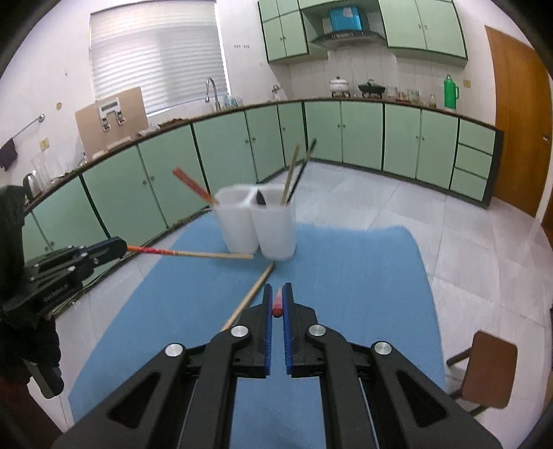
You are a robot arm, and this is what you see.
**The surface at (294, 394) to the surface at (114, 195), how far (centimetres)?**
About 148.3 centimetres, straight-line.

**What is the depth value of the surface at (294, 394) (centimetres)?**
The surface at (294, 394) sits about 20.5 centimetres away.

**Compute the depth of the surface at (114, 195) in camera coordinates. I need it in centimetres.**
Looks like 109.6 centimetres.

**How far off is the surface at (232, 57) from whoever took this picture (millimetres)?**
About 1777 millimetres from the camera.

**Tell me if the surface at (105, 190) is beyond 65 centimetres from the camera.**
Yep

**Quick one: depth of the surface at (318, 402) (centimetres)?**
Somewhere near 19.2 centimetres.

